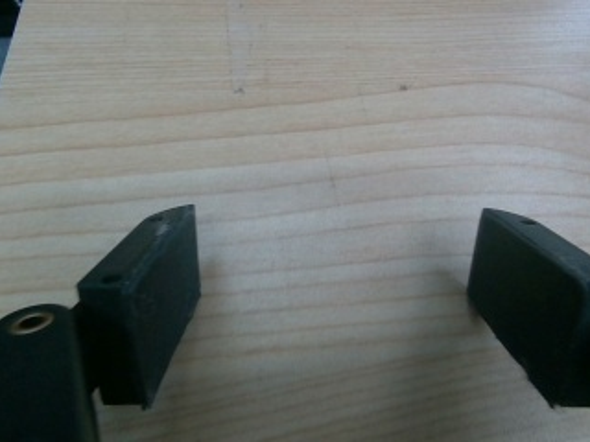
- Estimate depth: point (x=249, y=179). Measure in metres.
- 0.119 metres.
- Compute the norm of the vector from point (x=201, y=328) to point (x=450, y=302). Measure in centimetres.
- 6.4 centimetres.
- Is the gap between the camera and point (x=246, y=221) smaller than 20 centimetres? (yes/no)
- Yes.
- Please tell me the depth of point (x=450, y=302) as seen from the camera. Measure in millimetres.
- 102 millimetres.
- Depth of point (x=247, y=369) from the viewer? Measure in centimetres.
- 9.6 centimetres.
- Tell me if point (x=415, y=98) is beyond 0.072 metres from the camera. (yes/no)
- Yes.
